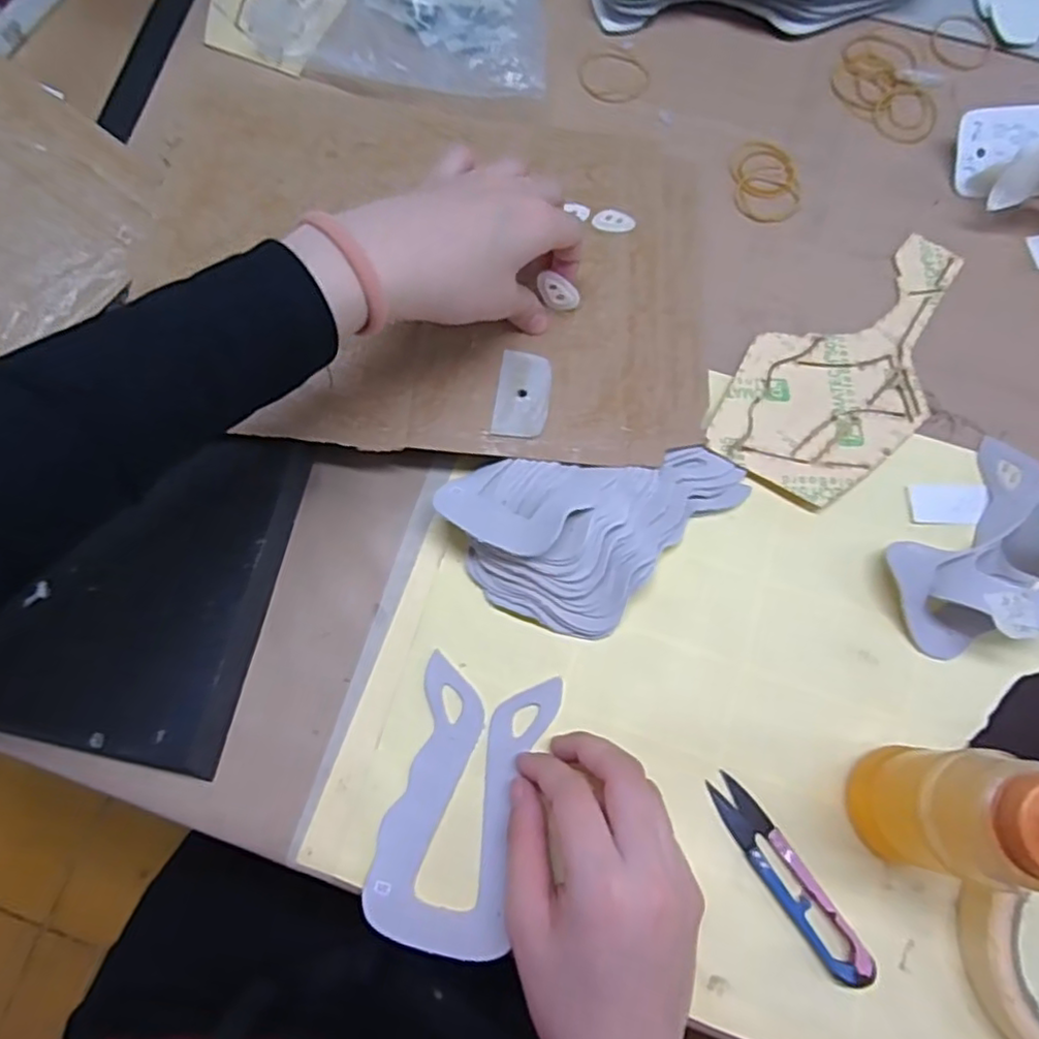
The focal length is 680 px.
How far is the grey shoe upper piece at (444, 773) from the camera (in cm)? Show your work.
Edge pixels: (444, 655), (381, 936)
Real size ≈ 13.8 cm
Apparent size = √((444 − 381)² + (936 − 655)²) = 288 px
Distance = focal length × real size ÷ apparent size = 680 × 13.8 ÷ 288 = 32.6 cm
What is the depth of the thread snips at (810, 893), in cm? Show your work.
Edge pixels: (708, 782), (862, 989)
Real size ≈ 11.9 cm
Apparent size = √((862 − 708)² + (989 − 782)²) = 258 px
Distance = focal length × real size ÷ apparent size = 680 × 11.9 ÷ 258 = 31.4 cm
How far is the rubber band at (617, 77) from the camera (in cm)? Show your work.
Edge pixels: (578, 76), (649, 76)
Real size ≈ 4.8 cm
Apparent size = 649 − 578 = 71 px
Distance = focal length × real size ÷ apparent size = 680 × 4.8 ÷ 71 = 46.0 cm
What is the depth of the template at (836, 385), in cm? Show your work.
Edge pixels: (738, 465), (962, 259)
Real size ≈ 17.8 cm
Apparent size = √((962 − 738)² + (465 − 259)²) = 304 px
Distance = focal length × real size ÷ apparent size = 680 × 17.8 ÷ 304 = 39.8 cm
